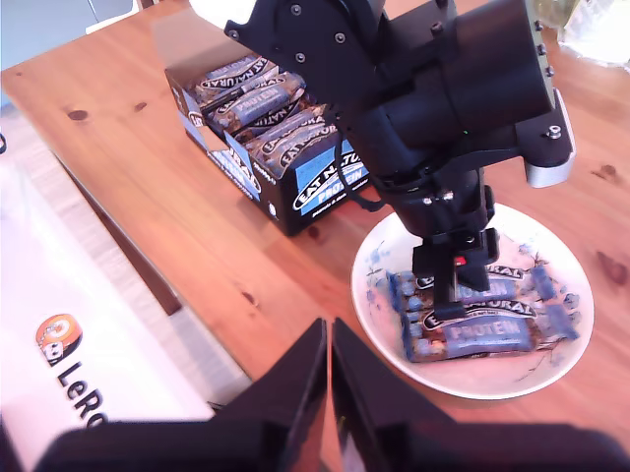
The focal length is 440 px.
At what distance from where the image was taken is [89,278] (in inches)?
16.85

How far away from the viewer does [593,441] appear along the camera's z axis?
54 mm

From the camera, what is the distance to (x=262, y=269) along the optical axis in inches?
17.36

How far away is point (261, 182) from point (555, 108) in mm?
265

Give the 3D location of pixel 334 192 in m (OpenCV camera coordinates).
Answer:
(0.013, -0.048, 0.458)

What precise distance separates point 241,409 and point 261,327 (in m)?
0.33

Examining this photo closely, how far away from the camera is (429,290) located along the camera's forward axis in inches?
15.22

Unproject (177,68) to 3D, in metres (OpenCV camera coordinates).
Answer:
(-0.165, -0.195, 0.513)

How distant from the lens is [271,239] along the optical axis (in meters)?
0.46

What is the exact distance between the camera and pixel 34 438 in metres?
0.34

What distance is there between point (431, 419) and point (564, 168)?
213 mm

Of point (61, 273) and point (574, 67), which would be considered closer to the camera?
point (61, 273)

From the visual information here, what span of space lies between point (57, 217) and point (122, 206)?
6.5 centimetres

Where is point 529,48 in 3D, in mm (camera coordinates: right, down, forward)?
(91, -84, 197)

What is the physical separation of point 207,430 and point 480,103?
0.672 feet

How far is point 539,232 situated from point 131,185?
1.448 ft

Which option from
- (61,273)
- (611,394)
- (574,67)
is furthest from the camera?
(574,67)

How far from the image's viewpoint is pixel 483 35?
0.673 feet

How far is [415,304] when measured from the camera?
0.38 m

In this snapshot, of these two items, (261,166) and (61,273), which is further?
(61,273)

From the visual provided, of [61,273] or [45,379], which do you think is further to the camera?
[61,273]

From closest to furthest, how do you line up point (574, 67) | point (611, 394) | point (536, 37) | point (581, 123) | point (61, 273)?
point (536, 37)
point (611, 394)
point (61, 273)
point (581, 123)
point (574, 67)

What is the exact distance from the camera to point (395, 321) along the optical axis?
388mm
